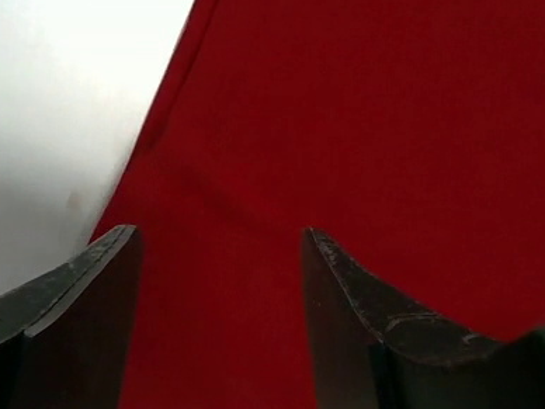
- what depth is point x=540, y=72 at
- Roughly 0.324m.
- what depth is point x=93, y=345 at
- Roughly 0.104m.
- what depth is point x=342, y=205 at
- Roughly 0.294m.
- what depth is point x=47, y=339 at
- Roughly 0.080m.
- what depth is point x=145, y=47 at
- Roughly 0.242m.
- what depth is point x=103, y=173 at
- Roughly 0.246m.
